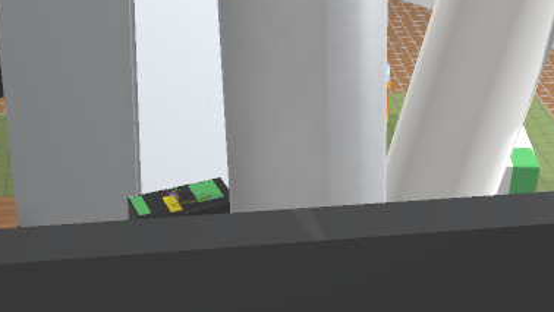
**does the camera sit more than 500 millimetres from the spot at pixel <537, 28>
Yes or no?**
Yes

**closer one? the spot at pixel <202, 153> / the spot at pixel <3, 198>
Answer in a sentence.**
The spot at pixel <202, 153> is closest.

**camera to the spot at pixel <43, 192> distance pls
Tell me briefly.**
Close to 1099 millimetres.

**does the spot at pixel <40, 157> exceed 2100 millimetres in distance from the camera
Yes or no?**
No

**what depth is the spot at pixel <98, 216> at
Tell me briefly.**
Depth: 1047 millimetres.

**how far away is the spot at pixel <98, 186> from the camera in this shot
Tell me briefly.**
About 1027 millimetres from the camera.

